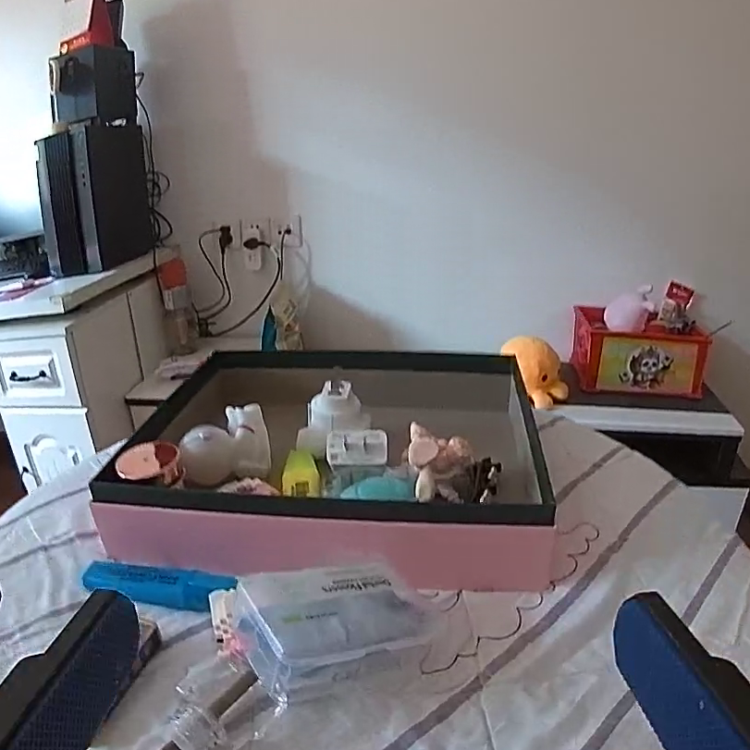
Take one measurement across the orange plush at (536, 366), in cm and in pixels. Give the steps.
Real size ~ 17.3 cm
Opposite edges: (518, 336), (559, 402)
Apparent size = sqrt((559 - 518)**2 + (402 - 336)**2) = 78 px
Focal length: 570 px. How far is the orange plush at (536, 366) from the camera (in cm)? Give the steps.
Distance = focal length * real size / apparent size = 570 * 17.3 / 78 = 126.4 cm
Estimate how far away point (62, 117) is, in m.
1.078
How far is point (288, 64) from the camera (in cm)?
123.2
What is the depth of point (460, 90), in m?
1.212
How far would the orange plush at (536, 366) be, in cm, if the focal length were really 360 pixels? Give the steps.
Distance = focal length * real size / apparent size = 360 * 17.3 / 78 = 79.8 cm
